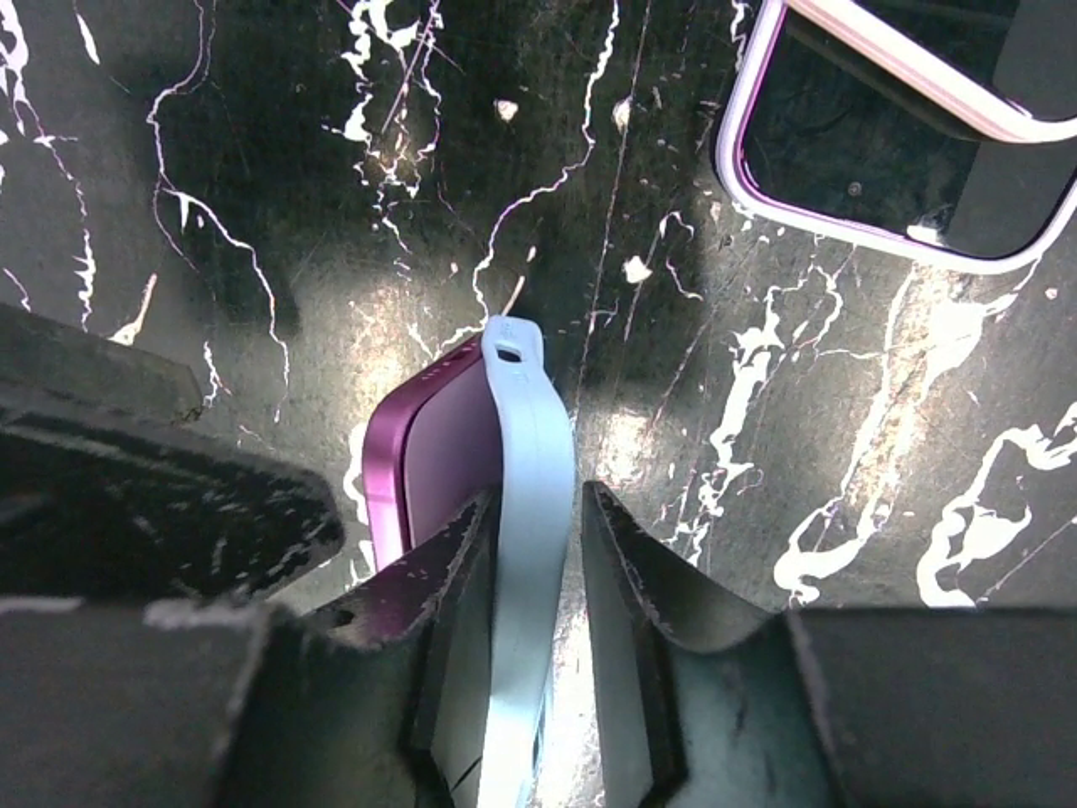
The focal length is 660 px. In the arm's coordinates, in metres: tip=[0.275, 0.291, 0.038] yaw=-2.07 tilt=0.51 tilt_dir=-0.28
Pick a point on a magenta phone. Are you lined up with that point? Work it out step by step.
Magenta phone: at (431, 446)
Where the gripper would land: (537, 497)
Offset right in the image: about -0.016 m
Offset up in the image: about 0.022 m
Image right, in the arm's axes = (cos(yaw), sin(yaw)) = (cos(-2.07), sin(-2.07)) = (-0.479, -0.878)
Image up, in the arm's axes = (-sin(yaw), cos(yaw)) = (0.878, -0.479)
Move = offset right * image right + offset up * image up = -0.016 * (-0.479, -0.878) + 0.022 * (0.878, -0.479) = (0.027, 0.004) m
Target = tip + move = (0.275, 0.291) + (0.027, 0.004) = (0.302, 0.295) m
Length of the move = sqrt(0.027^2 + 0.004^2) = 0.027 m
Lined up (within 0.02 m)? 0.027 >= 0.02, so no
